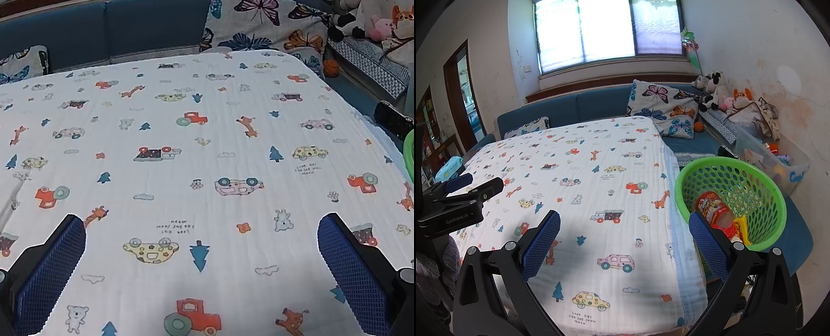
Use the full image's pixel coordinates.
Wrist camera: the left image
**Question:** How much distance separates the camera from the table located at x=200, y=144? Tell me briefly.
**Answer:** Estimated at 37.5 centimeters.

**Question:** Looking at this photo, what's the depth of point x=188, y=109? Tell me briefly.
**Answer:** I'd say 44.2 centimeters.

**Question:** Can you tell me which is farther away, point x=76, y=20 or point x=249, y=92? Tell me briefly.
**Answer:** The more distant is point x=76, y=20.

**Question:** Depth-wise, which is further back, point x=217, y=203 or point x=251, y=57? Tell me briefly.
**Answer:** Farther: point x=251, y=57

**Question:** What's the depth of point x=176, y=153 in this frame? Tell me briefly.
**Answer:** 36.3 centimeters.

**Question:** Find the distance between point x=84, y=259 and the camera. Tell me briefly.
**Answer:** Depth: 24.8 centimeters.

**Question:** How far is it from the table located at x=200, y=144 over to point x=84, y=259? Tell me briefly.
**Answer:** Looks like 20.4 centimeters.

